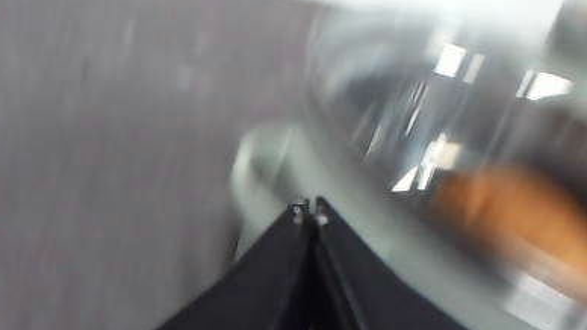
fingertip distance (the potato at (527, 226)) (centimeters): 23
